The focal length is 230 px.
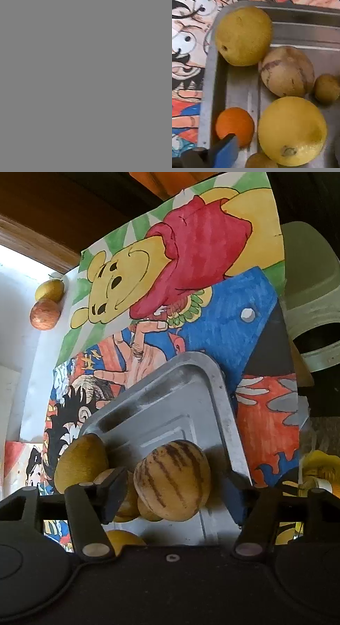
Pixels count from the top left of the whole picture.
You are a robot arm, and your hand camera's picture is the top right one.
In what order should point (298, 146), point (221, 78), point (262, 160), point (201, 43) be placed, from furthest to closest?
1. point (201, 43)
2. point (221, 78)
3. point (262, 160)
4. point (298, 146)

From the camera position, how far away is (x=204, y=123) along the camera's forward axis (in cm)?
19.6

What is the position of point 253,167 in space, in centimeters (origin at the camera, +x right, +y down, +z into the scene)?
(-0.3, 6.5, 17.5)

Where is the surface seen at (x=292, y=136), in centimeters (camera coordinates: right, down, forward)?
(2.4, 3.6, 15.5)

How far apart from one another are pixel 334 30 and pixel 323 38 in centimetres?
2.1

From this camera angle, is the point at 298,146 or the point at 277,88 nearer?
the point at 298,146

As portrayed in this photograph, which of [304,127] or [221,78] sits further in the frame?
[221,78]

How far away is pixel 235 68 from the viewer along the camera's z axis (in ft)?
0.768

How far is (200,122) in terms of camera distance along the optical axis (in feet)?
0.645

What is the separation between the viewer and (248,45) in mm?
201

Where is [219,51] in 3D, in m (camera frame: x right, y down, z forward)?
(-0.034, -0.029, 0.210)

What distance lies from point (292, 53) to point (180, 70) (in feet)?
0.372

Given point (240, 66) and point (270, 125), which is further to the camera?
point (240, 66)

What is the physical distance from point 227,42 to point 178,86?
68 mm

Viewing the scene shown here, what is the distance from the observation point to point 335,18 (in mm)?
261

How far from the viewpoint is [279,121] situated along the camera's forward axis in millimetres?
160

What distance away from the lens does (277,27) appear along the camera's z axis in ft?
0.855

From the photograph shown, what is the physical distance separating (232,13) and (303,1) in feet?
0.386

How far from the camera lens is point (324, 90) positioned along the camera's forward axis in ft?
0.690

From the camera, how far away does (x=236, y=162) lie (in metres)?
0.196

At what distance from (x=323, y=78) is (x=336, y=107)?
3.5 centimetres

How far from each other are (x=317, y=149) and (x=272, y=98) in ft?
0.250

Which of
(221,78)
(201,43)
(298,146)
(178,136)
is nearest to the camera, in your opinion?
(298,146)
